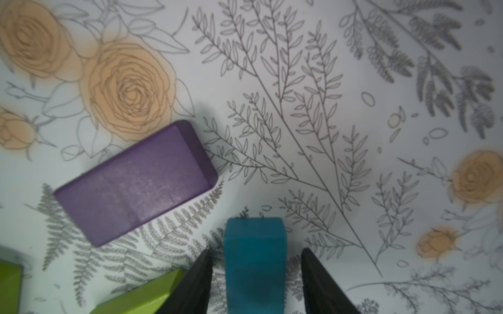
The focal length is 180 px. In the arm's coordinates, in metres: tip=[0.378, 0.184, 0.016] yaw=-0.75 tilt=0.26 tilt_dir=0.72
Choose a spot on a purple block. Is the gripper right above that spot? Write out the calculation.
Purple block: at (136, 182)
Where the gripper would land: (255, 258)
Offset right in the image ≈ -0.050 m
Offset up in the image ≈ 0.045 m
Image right, in the arm's axes = (cos(yaw), sin(yaw)) = (cos(-0.75), sin(-0.75)) = (0.732, -0.682)
Image up, in the arm's axes = (-sin(yaw), cos(yaw)) = (0.682, 0.732)
Move = offset right × image right + offset up × image up = -0.050 × (0.732, -0.682) + 0.045 × (0.682, 0.732) = (-0.006, 0.067) m
New position = tip + move = (0.378, 0.184) + (-0.006, 0.067) = (0.372, 0.251) m
Length of the move = √((-0.006)² + 0.067²) = 0.067 m
Lined up (within 0.02 m)? 0.067 ≥ 0.02, so no
